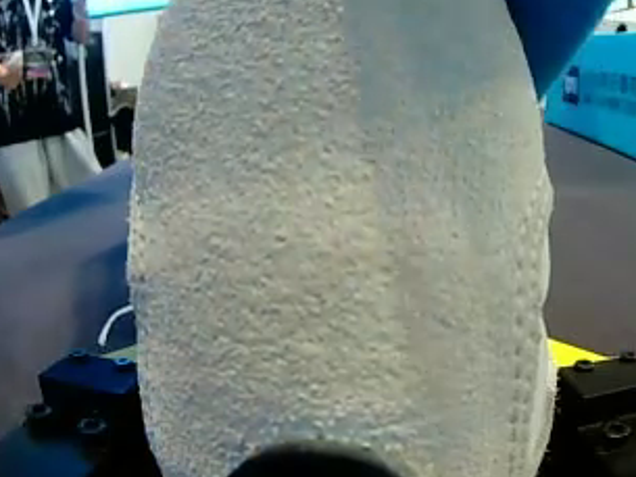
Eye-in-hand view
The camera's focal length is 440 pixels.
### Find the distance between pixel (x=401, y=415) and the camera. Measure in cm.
Approx. 4.7 cm

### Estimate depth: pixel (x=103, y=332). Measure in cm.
Approx. 18.5 cm

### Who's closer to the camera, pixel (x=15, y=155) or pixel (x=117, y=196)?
Pixel (x=117, y=196)

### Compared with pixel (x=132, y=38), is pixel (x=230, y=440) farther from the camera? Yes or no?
No

